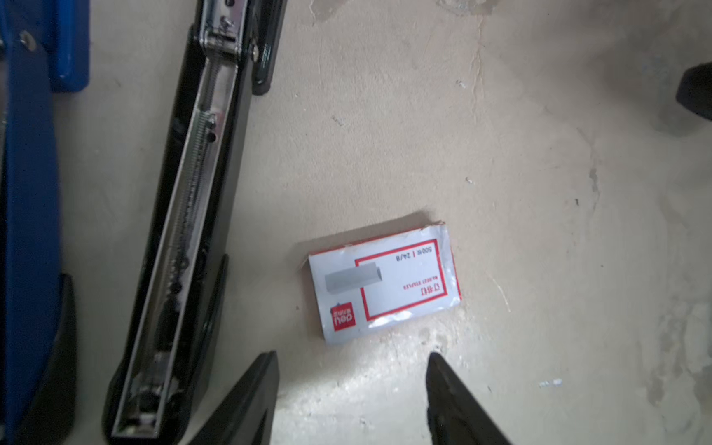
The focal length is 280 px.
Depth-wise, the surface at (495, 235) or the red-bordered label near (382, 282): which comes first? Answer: the red-bordered label near (382, 282)
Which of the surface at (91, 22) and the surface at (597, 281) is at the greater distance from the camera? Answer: the surface at (597, 281)
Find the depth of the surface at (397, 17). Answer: 153 mm
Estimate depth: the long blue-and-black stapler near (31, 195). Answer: 94 mm
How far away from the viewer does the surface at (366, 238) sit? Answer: 141 mm
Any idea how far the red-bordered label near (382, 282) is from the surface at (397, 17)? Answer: 137 mm
